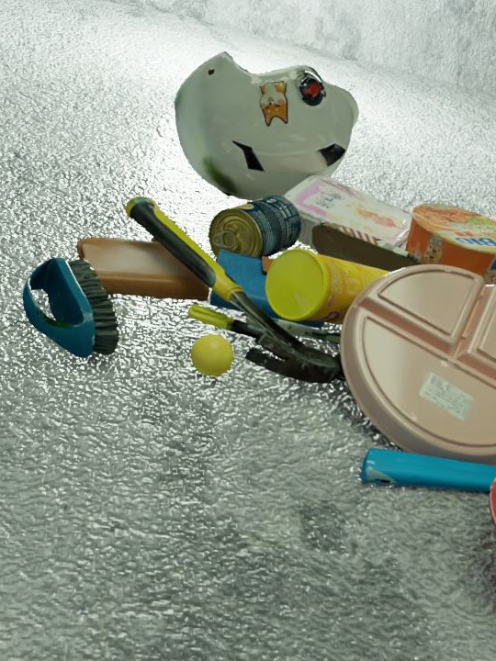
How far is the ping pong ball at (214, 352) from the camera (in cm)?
79.9
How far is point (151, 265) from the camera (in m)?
0.921
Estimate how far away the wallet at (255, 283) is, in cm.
97.4
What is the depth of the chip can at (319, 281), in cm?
90.5
